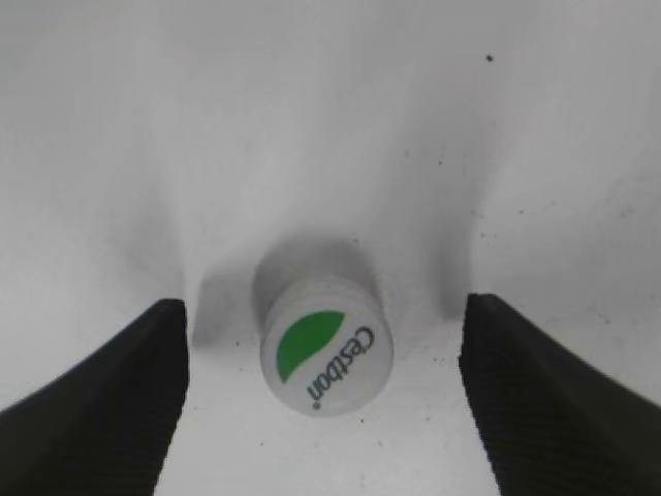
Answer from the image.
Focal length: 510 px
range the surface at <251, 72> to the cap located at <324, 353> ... 6.3 centimetres
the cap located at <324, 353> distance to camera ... 11.2 centimetres
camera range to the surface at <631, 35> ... 10.8 centimetres
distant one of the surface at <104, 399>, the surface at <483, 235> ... the surface at <483, 235>
